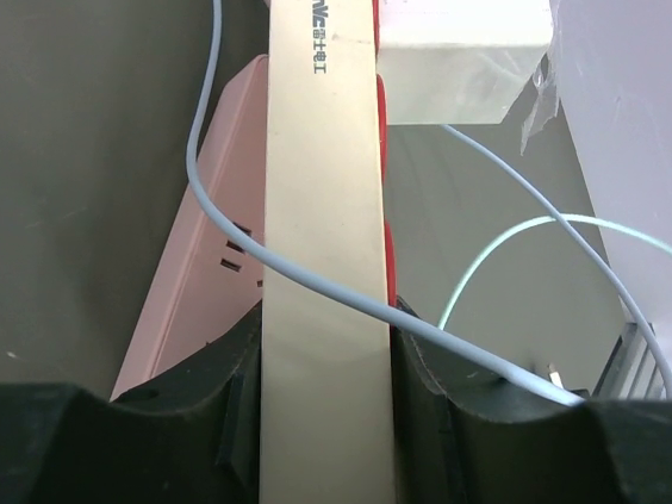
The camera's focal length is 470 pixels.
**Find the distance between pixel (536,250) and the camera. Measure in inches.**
It's 14.1 inches away.

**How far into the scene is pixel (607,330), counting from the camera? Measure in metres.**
Depth: 0.438 metres.

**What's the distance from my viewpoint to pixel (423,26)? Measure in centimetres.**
About 14.0 centimetres from the camera.

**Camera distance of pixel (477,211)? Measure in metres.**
Somewhere near 0.306 metres.

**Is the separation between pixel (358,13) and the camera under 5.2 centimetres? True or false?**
false

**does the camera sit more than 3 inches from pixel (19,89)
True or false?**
true

